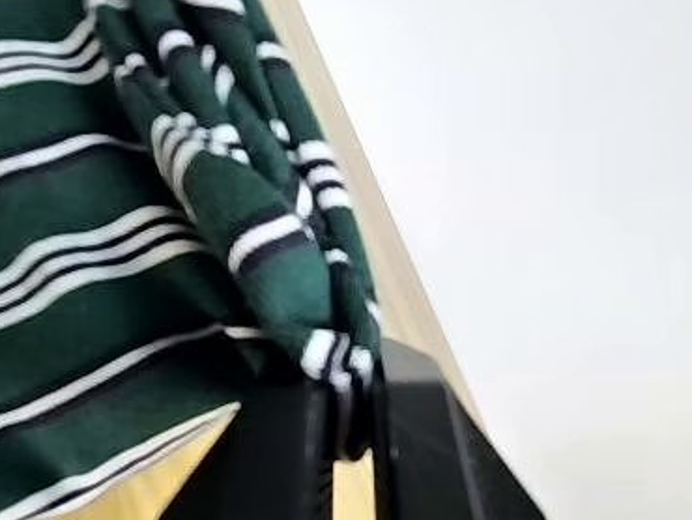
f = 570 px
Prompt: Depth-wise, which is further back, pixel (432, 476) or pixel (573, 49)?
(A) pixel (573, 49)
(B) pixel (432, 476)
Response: (A) pixel (573, 49)

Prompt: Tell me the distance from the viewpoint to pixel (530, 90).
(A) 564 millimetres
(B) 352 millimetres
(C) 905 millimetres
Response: (A) 564 millimetres

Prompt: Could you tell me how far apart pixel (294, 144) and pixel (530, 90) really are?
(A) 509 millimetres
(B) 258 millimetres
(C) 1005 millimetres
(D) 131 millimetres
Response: (A) 509 millimetres

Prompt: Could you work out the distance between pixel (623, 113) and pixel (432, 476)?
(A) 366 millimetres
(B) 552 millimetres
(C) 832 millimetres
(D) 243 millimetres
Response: (B) 552 millimetres

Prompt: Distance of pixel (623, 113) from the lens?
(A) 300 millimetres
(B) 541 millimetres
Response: (B) 541 millimetres

